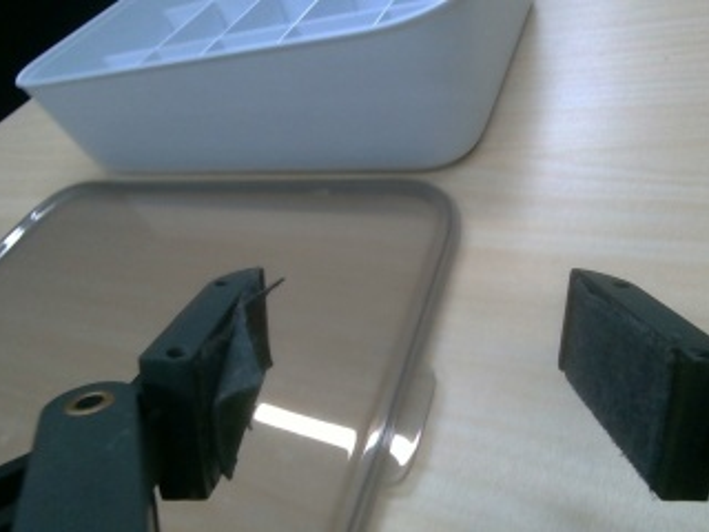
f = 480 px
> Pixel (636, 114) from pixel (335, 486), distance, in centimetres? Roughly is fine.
22 cm
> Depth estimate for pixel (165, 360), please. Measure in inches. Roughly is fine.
3 in
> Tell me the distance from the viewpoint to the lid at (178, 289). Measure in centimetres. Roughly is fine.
25 cm
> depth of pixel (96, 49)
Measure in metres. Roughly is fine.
0.36 m
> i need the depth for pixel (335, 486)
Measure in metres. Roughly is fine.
0.16 m
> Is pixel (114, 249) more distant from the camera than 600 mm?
No
